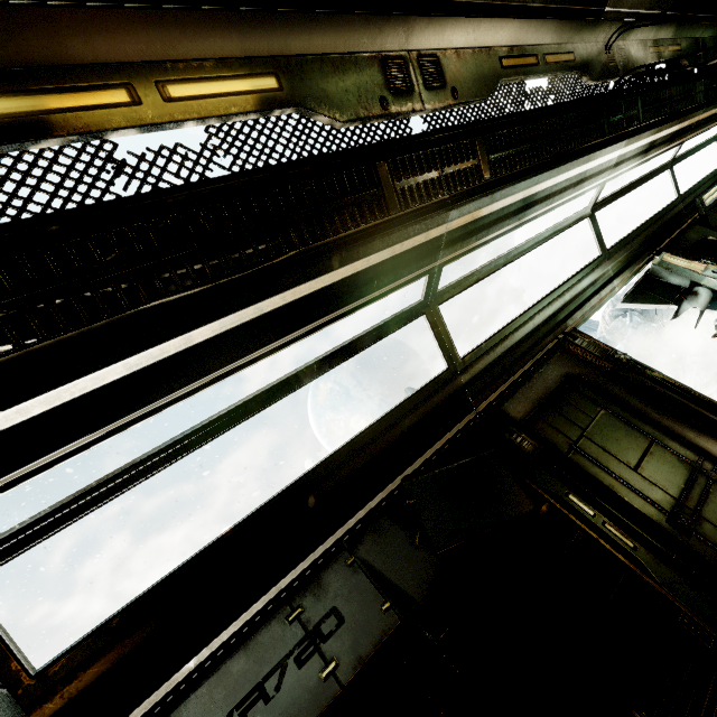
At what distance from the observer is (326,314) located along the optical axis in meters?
2.50

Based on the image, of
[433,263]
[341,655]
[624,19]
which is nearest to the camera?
[341,655]

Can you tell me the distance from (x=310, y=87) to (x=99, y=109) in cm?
112

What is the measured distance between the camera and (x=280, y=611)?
2.44 meters

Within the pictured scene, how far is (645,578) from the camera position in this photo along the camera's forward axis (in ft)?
8.86

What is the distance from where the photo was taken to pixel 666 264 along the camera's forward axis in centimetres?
628

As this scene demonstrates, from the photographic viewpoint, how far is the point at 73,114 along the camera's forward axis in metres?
1.49

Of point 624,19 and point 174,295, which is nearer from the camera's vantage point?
point 174,295

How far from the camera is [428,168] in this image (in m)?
2.66

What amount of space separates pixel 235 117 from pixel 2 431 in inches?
71.5

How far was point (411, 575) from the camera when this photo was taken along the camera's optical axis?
8.59ft

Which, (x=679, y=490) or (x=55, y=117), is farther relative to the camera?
(x=679, y=490)

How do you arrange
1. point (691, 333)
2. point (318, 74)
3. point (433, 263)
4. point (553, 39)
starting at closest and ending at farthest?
point (318, 74) → point (433, 263) → point (553, 39) → point (691, 333)

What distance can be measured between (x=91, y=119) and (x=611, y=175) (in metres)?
5.95

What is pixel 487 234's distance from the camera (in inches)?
136

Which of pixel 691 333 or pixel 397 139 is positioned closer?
pixel 397 139

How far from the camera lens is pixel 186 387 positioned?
6.65ft

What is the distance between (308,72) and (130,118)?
1.05 meters

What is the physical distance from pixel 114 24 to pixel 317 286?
1.44m

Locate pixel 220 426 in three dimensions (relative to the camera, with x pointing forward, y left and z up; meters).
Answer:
(2.40, 0.92, -0.45)

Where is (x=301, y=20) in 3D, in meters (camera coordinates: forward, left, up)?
(1.95, 0.31, 1.84)

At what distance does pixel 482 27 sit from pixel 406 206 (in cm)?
165

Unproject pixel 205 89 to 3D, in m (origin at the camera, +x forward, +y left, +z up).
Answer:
(1.77, 0.75, 1.33)
